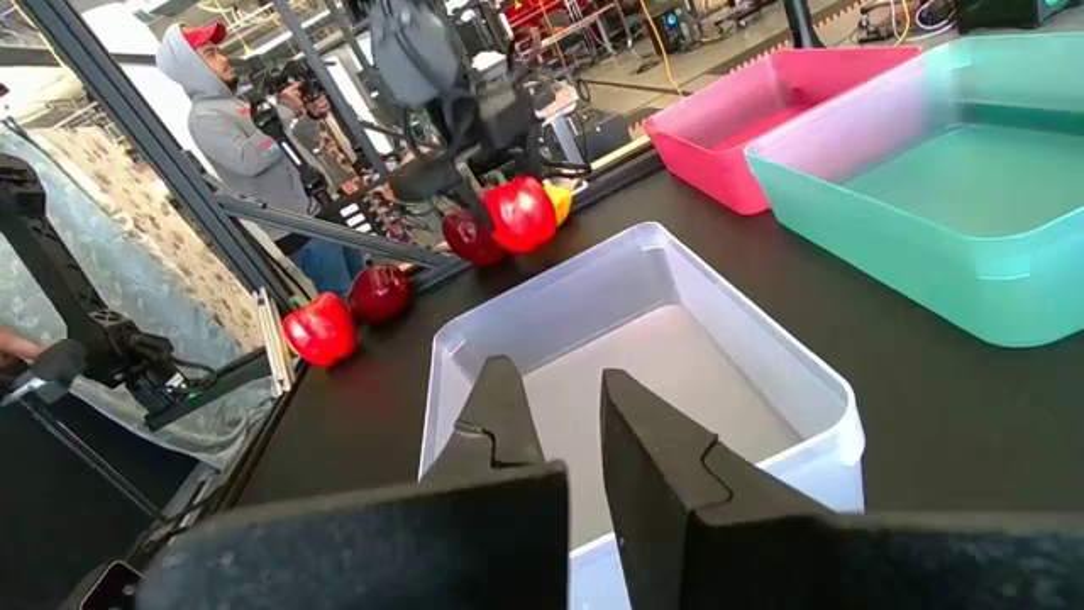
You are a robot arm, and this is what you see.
> Moving the shallow pink plastic tray located at 766,99 toward the red bell pepper located at 317,327: is that a move to the left or to the right in this view?
left
> Does the red bell pepper located at 317,327 come in wider than 16 centimetres? Answer yes or no.
No
> With the shallow pink plastic tray located at 766,99 as the fixed target, is the red bell pepper located at 317,327 moved down or up in the image?
up
